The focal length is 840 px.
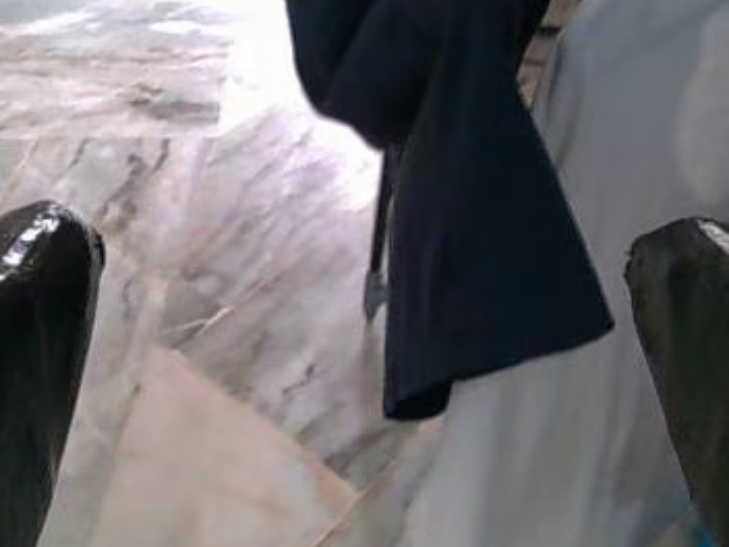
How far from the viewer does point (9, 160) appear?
1.346 meters

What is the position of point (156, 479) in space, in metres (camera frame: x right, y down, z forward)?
(-0.234, 0.231, 0.939)

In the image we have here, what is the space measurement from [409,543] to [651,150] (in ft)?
2.012

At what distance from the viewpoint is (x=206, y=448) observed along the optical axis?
0.969 m

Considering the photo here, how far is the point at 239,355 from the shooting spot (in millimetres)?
1068

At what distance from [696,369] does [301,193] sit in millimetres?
1226

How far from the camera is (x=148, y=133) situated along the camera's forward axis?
4.620 feet

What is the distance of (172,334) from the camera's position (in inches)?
42.90

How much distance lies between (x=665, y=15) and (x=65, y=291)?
1.141 feet

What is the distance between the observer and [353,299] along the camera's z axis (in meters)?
1.142

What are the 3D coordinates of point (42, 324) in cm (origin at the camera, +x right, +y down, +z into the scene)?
(-3.1, 0.5, 7.9)

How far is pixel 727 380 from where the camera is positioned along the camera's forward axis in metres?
0.084

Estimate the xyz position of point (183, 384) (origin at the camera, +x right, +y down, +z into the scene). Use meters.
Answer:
(-0.225, 0.137, 1.032)

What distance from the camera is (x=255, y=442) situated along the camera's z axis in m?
0.977

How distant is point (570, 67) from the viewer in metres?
0.384
